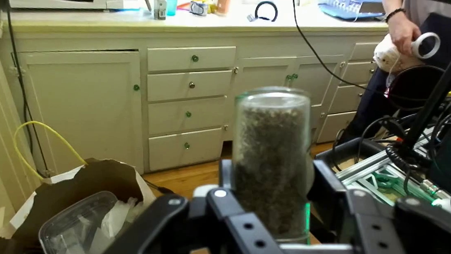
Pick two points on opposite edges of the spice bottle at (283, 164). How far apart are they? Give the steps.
Physical span ≈ 4.2 cm
Edges: (231, 162), (312, 166)
Apparent span = √((312 - 231)² + (166 - 162)²) = 81 px
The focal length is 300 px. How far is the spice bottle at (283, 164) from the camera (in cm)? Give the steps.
Distance = focal length · physical span / apparent span = 300 · 4.2 / 81 = 15.6 cm
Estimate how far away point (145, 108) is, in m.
1.56
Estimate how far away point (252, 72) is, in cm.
166.0
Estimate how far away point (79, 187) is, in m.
0.58
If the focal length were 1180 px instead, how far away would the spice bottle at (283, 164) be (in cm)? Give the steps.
Distance = focal length · physical span / apparent span = 1180 · 4.2 / 81 = 61.2 cm
